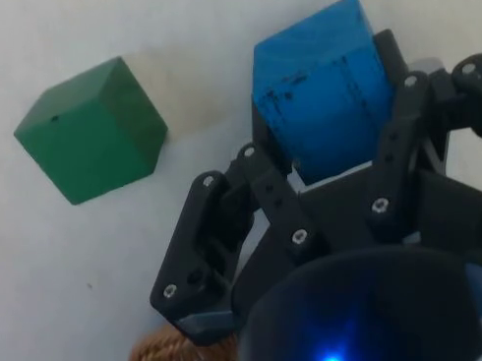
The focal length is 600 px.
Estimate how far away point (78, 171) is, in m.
0.302
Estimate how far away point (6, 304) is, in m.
0.425
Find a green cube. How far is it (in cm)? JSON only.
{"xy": [94, 132], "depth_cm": 28.9}
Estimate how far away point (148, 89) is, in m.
0.331
